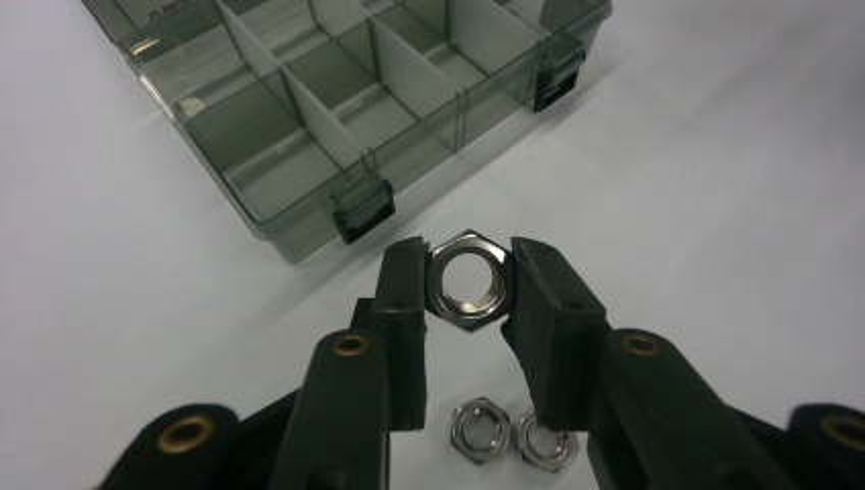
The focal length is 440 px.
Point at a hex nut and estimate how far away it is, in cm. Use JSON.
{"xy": [553, 462], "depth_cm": 14.9}
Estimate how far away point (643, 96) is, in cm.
23.4
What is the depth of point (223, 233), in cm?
20.3
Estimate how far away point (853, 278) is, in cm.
19.1
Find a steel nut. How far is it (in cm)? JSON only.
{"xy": [476, 409], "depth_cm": 16.1}
